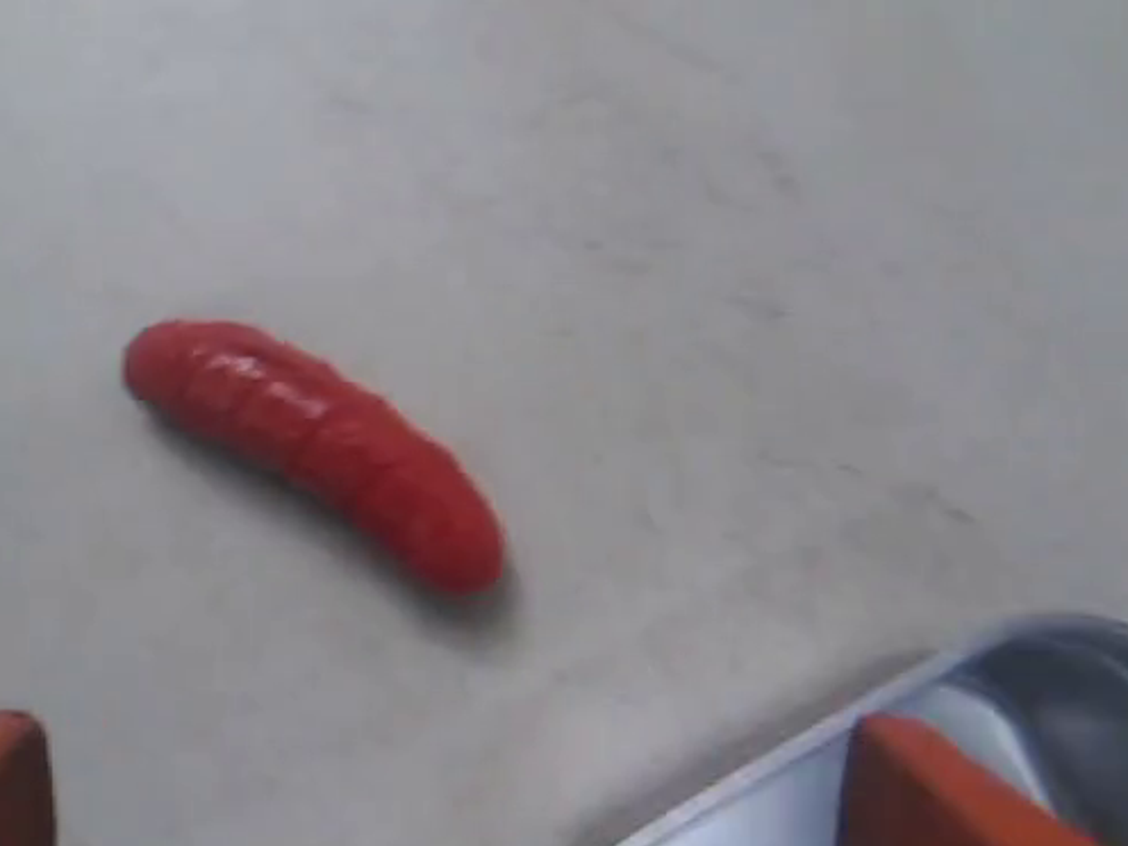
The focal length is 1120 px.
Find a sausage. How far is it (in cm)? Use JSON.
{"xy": [319, 451], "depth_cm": 23.7}
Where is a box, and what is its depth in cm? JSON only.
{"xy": [717, 815], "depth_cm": 25.7}
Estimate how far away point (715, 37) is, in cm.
28.1
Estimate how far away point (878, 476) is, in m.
0.27
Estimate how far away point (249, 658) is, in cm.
25.9
